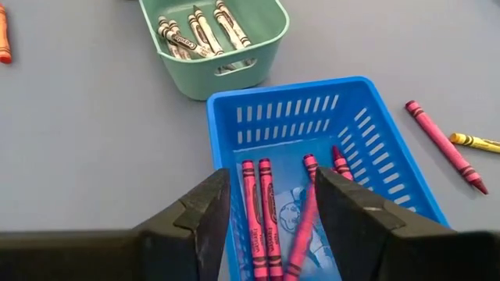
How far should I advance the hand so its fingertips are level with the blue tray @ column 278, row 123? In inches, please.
The blue tray @ column 278, row 123 is 3.4 inches ahead.
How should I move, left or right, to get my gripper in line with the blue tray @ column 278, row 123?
It's right for the blue tray @ column 278, row 123.
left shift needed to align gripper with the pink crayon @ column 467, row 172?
no
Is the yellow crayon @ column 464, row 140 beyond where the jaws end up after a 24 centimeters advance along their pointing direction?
no
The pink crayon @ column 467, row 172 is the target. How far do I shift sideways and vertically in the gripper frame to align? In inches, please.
It's 6.4 inches right and 1.5 inches down.
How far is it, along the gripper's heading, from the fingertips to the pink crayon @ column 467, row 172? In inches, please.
Close to 3.2 inches.
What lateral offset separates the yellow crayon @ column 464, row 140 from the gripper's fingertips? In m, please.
Best guess: 0.170 meters right.
